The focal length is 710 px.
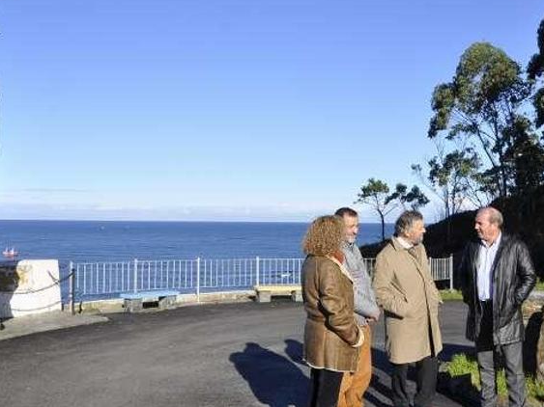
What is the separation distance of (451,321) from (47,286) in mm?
7554

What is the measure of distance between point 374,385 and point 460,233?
36345 millimetres

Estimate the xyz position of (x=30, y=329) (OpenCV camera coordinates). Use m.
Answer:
(-3.86, 2.02, 11.48)

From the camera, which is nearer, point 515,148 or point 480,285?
point 480,285

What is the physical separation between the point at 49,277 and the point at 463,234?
107 feet

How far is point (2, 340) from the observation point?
34.6 feet

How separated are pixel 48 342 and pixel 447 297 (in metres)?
10.2

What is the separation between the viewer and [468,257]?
20.2 ft

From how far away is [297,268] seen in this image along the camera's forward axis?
21.4 meters

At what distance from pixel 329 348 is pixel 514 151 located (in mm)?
35137

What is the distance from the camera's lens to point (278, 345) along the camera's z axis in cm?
1021

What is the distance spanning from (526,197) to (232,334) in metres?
32.3

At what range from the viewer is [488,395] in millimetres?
6034

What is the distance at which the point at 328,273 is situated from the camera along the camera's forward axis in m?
4.64

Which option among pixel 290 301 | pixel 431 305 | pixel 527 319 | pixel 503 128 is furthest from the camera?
pixel 503 128

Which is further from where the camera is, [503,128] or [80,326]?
[503,128]

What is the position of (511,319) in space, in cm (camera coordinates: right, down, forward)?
(199, 97, 580)

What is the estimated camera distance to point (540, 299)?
273 inches

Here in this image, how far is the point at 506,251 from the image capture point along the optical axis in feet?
19.2

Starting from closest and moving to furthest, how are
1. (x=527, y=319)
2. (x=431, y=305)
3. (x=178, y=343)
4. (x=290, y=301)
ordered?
(x=431, y=305), (x=527, y=319), (x=178, y=343), (x=290, y=301)

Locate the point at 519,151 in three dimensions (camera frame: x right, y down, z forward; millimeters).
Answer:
(13224, -2762, 37192)

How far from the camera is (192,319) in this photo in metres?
13.3

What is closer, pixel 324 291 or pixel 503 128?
pixel 324 291
